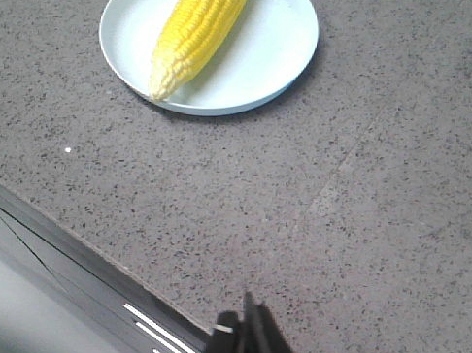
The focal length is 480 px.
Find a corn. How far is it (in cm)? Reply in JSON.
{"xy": [197, 34], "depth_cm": 36.8}
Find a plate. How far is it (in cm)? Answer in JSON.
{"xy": [274, 52], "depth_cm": 41.9}
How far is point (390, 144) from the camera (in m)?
0.38
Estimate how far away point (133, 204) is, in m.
0.35
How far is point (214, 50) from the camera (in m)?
0.39
